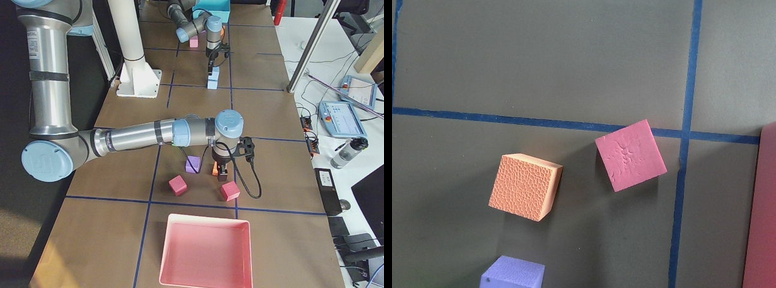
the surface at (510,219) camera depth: 0.385 metres
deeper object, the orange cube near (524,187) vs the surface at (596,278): The surface at (596,278)
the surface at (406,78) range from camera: 0.401 metres
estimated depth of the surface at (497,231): 0.387 metres
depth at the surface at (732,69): 0.355 metres
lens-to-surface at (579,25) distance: 0.376 metres
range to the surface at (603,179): 0.372 metres
